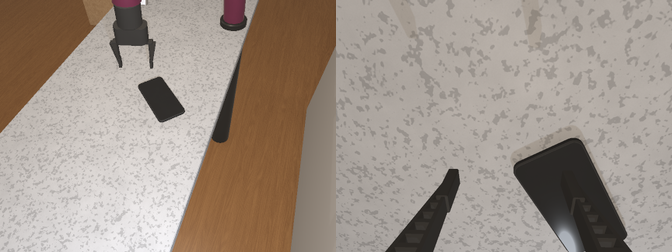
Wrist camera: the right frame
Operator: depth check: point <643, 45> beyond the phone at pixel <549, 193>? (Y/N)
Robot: N
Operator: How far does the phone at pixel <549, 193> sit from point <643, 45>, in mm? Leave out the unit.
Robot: 160
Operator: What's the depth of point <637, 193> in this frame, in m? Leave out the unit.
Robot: 0.215
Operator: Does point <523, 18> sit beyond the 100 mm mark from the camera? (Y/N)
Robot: Y
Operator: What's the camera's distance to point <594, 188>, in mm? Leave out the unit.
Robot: 206
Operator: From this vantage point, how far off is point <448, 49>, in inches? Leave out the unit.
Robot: 6.7
